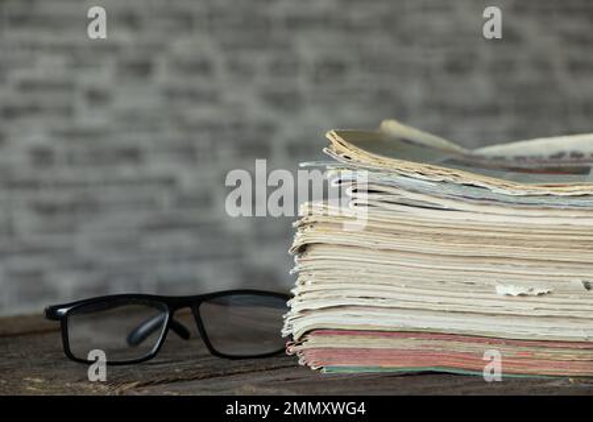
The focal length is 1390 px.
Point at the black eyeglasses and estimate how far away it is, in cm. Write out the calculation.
Pixel: (156, 319)
Endpoints: (48, 317), (282, 317)
Apparent size = 282 - 48 = 234 px
Actual size ≈ 13.4 cm
Depth = focal length · actual size / apparent size = 1390 · 13.4 / 234 = 79.6 cm
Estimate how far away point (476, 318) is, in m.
0.644
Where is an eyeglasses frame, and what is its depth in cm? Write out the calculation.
Pixel: (171, 310)
Endpoints: (48, 318), (287, 300)
Apparent size = √((287 - 48)² + (318 - 300)²) = 240 px
Actual size ≈ 12.8 cm
Depth = focal length · actual size / apparent size = 1390 · 12.8 / 240 = 74.1 cm
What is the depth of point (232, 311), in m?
0.794
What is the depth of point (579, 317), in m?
0.638
